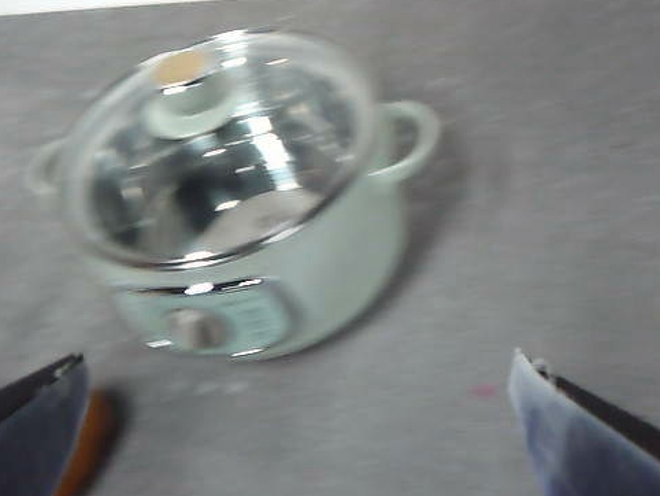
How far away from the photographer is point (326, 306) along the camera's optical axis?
0.413 metres

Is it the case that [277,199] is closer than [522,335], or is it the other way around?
[522,335]

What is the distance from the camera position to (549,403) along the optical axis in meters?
0.118

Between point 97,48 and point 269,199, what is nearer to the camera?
point 269,199

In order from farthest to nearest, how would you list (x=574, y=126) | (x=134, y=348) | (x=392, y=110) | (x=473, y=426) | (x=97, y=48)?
1. (x=97, y=48)
2. (x=574, y=126)
3. (x=134, y=348)
4. (x=392, y=110)
5. (x=473, y=426)

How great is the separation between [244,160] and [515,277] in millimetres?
240

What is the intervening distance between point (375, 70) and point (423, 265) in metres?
0.264

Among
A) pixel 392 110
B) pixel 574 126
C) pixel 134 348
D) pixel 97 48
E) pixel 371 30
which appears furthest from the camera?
pixel 97 48

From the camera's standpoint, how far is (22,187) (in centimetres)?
66.9

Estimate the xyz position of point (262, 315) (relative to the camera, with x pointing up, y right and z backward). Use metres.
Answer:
(-0.043, -0.043, -0.387)

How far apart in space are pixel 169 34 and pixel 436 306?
0.549 m

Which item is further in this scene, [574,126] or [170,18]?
[170,18]

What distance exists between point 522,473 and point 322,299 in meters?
0.161

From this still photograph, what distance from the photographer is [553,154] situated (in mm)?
528

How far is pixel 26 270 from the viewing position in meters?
0.585

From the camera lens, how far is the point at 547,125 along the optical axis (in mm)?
551

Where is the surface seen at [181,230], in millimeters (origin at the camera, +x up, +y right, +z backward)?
(15, -127, -523)

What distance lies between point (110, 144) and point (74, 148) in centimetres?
2.7

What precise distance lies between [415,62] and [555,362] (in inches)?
14.30

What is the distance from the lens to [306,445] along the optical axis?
0.417m

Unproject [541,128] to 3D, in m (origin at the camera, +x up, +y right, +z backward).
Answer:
(0.106, 0.186, -0.551)

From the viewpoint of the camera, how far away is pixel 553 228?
0.482 meters

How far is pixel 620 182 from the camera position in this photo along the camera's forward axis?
1.621ft
